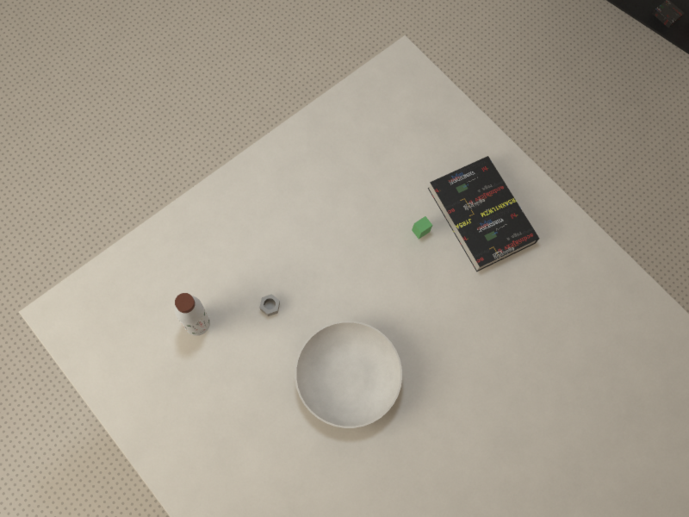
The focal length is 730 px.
What's the camera depth reading for the block at <422, 227>?
A) 4.5 m B) 2.4 m C) 1.3 m D) 8.2 m
Answer: C
how far the book at <482, 213> from the bottle at <191, 314>
A) 0.9 m B) 0.3 m C) 0.6 m D) 0.2 m
Answer: C
I'd like to know the distance between the nut at <265, 301> and pixel <406, 237>.
A) 0.1 m B) 0.2 m C) 0.3 m
Answer: C
Estimate, in the real 3D scene, the distance from the block at <422, 227> to pixel <362, 330>.
A) 0.4 m B) 0.2 m C) 0.8 m
Answer: B
